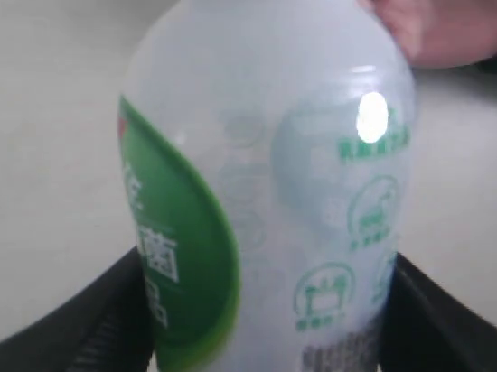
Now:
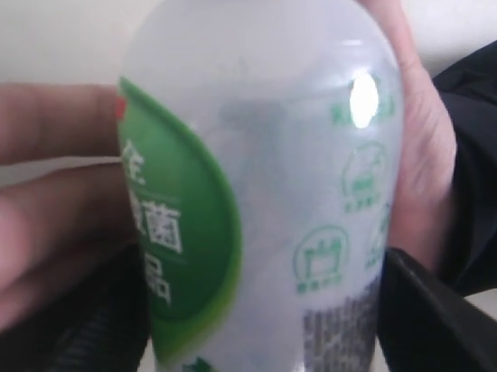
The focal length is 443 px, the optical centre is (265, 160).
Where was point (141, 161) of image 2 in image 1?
moved
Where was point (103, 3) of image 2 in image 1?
out of view
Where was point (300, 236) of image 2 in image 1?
moved
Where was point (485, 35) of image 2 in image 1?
out of view
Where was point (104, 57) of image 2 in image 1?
out of view
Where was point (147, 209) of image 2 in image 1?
moved
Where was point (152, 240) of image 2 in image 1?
moved
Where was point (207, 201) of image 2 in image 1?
moved
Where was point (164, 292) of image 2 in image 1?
moved
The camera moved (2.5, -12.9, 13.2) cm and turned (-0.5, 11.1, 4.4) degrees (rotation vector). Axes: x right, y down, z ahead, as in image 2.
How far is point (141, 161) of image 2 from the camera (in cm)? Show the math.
In image 1: it moved, so can't triangulate
Depth by eye: about 8.1 cm
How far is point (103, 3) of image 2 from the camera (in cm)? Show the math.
In image 1: out of view, so can't triangulate
Depth by eye: about 18.1 cm
